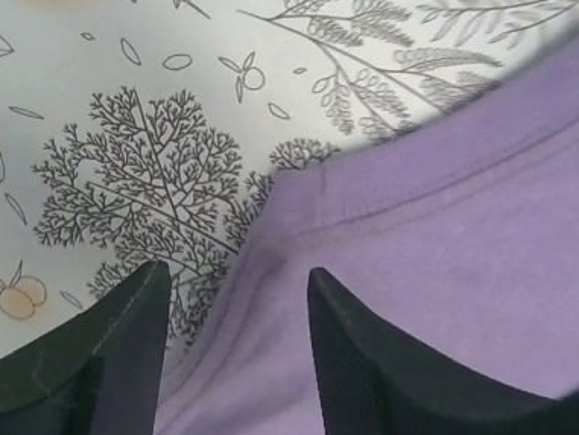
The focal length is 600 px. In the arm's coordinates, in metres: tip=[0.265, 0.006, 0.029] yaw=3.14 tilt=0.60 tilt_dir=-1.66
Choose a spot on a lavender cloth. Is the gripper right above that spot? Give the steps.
Lavender cloth: pixel (546, 233)
Spot straight below the gripper: (229, 250)
Error right in the picture: about 0.091 m
Error up in the picture: about 0.004 m
Picture right, in the arm's axes = (cos(yaw), sin(yaw)) = (cos(3.14), sin(3.14)) = (-1.000, 0.002)
Picture up, in the arm's axes = (-sin(yaw), cos(yaw)) = (-0.002, -1.000)
Move = error right * picture right + error up * picture up = 0.091 * (-1.000, 0.002) + 0.004 * (-0.002, -1.000) = (-0.091, -0.004) m
Target = tip + move = (0.265, 0.006) + (-0.091, -0.004) = (0.174, 0.002) m
Length of the move = sqrt((-0.091)^2 + (-0.004)^2) = 0.091 m
Lined up (within 0.02 m)? 0.091 >= 0.02, so no
